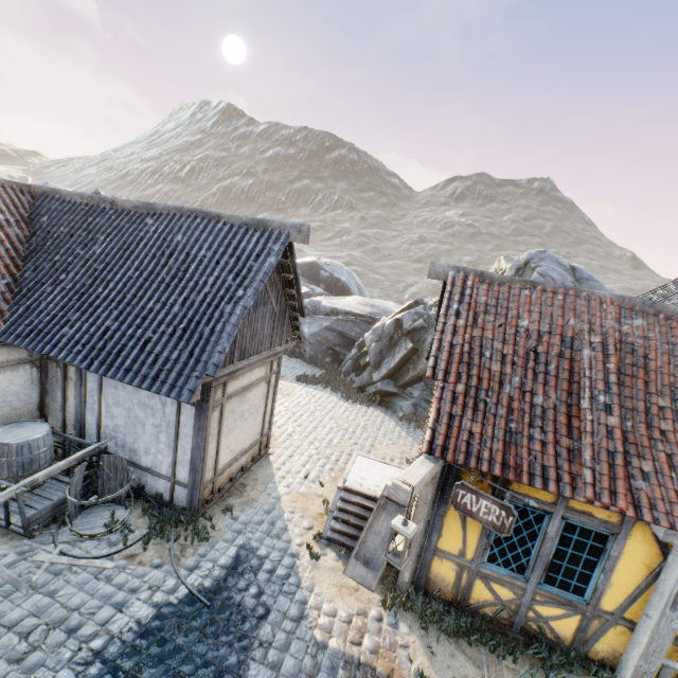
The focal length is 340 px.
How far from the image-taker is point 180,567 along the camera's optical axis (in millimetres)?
5832

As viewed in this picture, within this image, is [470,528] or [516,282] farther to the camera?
[516,282]

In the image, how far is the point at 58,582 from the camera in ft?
17.2

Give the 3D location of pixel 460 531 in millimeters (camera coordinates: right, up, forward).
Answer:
(2029, -3217, 5672)

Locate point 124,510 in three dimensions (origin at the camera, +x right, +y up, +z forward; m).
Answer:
(-4.28, -3.41, 6.77)

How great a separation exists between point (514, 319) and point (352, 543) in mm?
5399

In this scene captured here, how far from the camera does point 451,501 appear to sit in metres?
5.27

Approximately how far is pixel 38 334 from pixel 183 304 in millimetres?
2806

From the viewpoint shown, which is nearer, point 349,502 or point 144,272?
point 144,272

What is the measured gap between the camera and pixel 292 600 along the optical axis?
5621 mm

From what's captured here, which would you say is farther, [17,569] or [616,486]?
[17,569]

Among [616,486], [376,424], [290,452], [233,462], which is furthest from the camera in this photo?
[376,424]

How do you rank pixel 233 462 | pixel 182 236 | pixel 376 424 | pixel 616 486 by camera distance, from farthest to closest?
pixel 376 424
pixel 233 462
pixel 182 236
pixel 616 486

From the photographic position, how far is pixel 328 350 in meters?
18.7

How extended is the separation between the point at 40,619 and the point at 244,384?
14.9 ft

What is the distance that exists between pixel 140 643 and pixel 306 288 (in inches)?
883

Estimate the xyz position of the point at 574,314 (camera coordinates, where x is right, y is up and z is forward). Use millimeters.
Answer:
(4267, 451, 6137)

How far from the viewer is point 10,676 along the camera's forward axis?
161 inches

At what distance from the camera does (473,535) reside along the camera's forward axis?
18.4 feet

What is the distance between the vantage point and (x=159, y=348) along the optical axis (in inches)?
231

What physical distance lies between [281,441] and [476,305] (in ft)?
22.7

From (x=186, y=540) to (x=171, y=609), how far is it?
4.08 ft

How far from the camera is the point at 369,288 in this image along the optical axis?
4684cm
